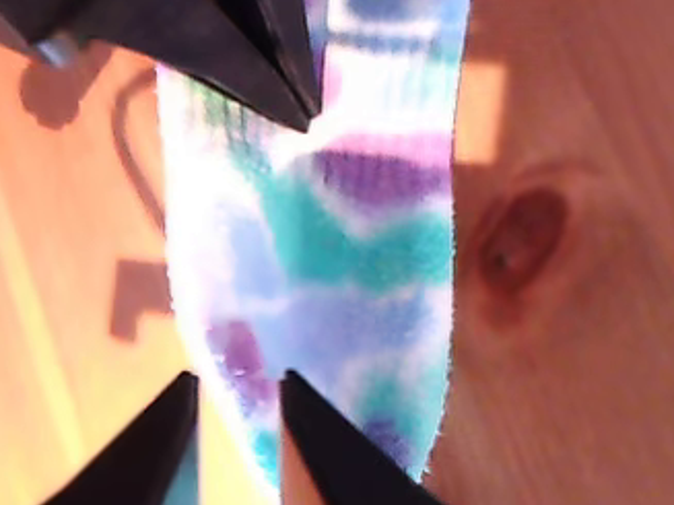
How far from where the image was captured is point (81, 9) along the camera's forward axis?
0.137 meters

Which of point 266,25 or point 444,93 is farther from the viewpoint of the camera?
point 444,93

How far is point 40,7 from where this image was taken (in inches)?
5.31

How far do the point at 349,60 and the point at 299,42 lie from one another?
0.060 feet

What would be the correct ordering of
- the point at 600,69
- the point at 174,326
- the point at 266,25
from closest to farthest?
the point at 266,25, the point at 600,69, the point at 174,326

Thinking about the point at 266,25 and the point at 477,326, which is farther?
the point at 477,326

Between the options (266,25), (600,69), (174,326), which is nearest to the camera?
(266,25)

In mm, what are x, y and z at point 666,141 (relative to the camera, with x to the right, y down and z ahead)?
(67, -23, 202)

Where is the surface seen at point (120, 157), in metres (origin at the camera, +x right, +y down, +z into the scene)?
(-0.054, -0.024, 0.231)

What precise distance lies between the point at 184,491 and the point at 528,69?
13.3 centimetres

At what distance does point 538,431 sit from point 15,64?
0.515 feet

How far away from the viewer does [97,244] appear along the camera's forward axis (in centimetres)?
23.2

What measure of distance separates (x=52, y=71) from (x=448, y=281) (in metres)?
0.115

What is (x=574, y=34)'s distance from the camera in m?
0.206

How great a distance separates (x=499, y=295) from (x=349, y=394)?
0.039 metres

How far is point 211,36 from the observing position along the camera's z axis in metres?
0.172

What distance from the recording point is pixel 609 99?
0.205 metres

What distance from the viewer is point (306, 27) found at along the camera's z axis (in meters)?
0.193

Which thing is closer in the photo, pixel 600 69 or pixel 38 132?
pixel 600 69

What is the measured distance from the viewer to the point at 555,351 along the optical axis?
207 millimetres

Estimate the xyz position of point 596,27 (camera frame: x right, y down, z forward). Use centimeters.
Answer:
(5.5, -4.8, 20.5)

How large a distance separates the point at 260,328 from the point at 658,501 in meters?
0.088

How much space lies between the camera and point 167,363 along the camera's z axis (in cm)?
22.7
